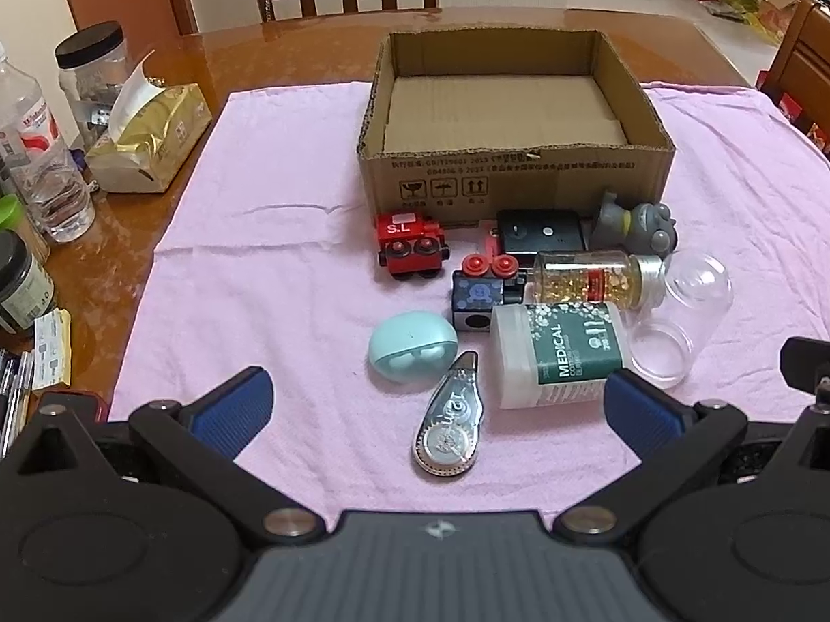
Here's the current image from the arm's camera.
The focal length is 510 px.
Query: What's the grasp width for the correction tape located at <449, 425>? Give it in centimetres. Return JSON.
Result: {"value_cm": 3.5}
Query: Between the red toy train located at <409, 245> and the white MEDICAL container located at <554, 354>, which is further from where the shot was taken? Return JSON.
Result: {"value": "red toy train"}
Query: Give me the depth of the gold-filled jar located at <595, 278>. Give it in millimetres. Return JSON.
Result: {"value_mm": 331}
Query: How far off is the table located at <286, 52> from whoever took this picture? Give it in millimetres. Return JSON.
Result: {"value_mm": 664}
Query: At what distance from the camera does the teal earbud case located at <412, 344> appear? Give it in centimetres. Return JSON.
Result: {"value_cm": 32.3}
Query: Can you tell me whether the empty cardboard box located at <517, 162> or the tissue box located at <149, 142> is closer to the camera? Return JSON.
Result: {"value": "empty cardboard box"}
